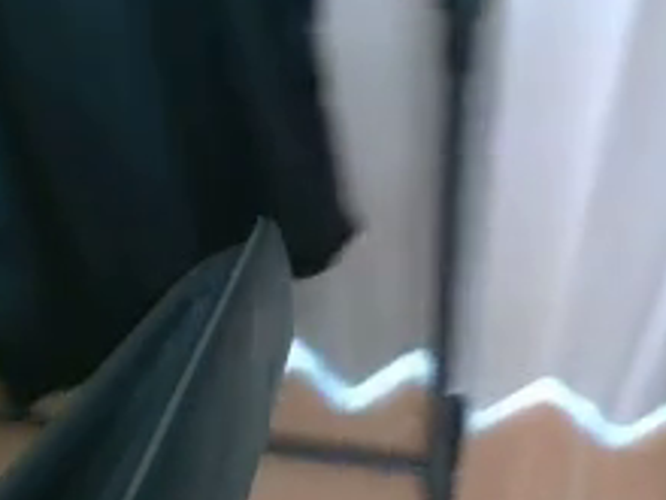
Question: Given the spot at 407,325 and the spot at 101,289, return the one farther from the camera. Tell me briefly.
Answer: The farther one is the spot at 407,325.

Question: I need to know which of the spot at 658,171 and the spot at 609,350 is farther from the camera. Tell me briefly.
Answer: The spot at 609,350.

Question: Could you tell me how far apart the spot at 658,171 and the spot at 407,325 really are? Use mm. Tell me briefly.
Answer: It's about 460 mm.

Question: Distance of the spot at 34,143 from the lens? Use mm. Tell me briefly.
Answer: About 832 mm from the camera.

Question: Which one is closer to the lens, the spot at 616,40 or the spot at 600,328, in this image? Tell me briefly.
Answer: Looks like the spot at 616,40.

